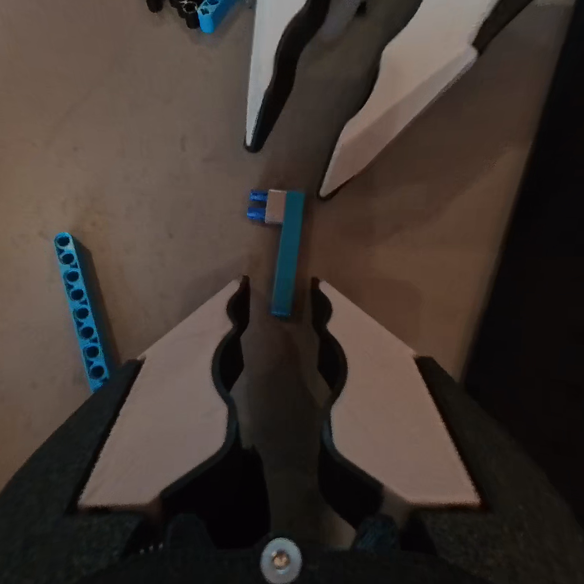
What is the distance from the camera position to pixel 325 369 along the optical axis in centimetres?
10.8

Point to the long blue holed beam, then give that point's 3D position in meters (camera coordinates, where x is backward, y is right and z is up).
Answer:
(81, 310), at (-0.147, -0.083, -0.008)

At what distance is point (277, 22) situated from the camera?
131 mm

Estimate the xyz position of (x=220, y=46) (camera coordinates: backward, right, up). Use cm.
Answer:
(-19.6, -3.6, 12.0)

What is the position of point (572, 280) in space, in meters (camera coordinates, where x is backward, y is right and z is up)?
(-0.146, 0.106, 0.003)

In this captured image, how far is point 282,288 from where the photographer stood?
15.2 cm

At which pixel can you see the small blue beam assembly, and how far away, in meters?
(287, 252), 0.156 meters

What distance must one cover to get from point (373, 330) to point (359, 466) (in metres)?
0.044

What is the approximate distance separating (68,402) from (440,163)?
190mm

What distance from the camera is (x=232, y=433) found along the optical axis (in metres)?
0.072

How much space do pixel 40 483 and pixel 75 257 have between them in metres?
0.109

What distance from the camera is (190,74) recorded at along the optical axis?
0.190m

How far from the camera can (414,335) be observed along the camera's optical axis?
156mm

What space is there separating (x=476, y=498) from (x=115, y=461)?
0.209 feet

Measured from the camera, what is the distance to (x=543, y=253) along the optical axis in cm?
15.3

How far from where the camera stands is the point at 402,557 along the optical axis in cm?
5.0
